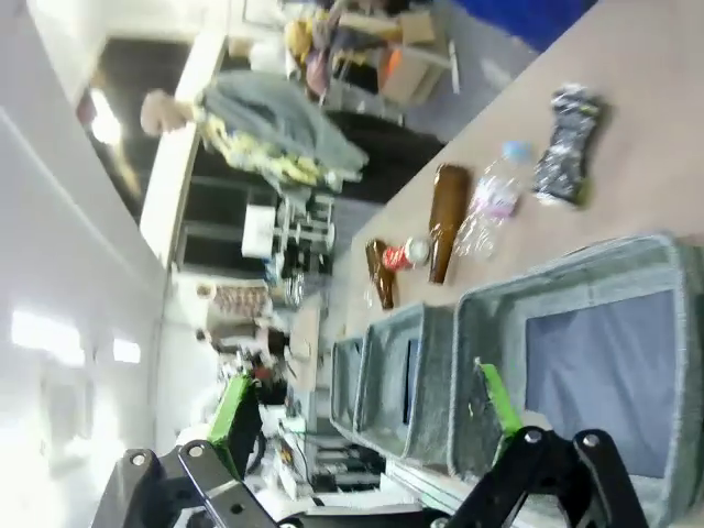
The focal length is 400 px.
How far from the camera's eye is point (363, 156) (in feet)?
4.213

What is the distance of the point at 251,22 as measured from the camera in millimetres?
5091

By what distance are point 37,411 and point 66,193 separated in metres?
1.566

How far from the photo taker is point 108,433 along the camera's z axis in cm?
318.6

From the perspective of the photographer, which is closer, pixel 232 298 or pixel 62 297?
pixel 62 297

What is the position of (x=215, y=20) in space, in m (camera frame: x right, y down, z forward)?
(-2.039, -3.734, 4.862)

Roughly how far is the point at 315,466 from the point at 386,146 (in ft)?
5.524

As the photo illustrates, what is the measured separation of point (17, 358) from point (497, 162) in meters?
2.662

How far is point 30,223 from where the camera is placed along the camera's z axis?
6.255 ft

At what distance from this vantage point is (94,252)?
298.7 centimetres

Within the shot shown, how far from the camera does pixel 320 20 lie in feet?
7.300

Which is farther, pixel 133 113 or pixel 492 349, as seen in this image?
pixel 133 113

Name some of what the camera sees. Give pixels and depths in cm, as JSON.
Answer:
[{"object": "Can basket", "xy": [572, 270], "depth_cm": 30.8}, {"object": "silver can", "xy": [568, 143], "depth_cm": 35.7}]

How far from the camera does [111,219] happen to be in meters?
3.349

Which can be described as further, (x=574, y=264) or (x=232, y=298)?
(x=232, y=298)

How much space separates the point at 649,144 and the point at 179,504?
426 millimetres

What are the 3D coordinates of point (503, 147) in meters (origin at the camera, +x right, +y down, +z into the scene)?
(0.220, -0.181, 0.535)

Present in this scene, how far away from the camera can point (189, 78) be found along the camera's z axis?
4.819 m
